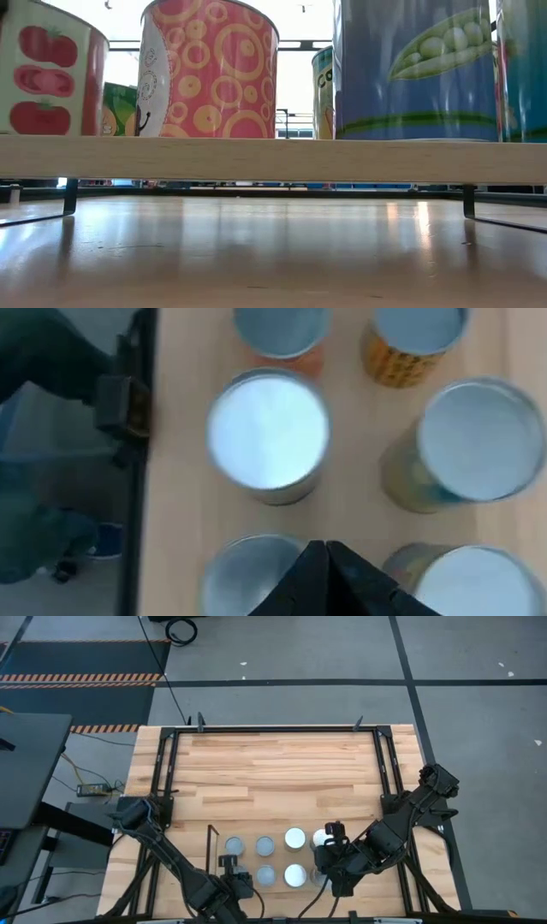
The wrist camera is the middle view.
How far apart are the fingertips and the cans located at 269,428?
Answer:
11.0cm in a straight line.
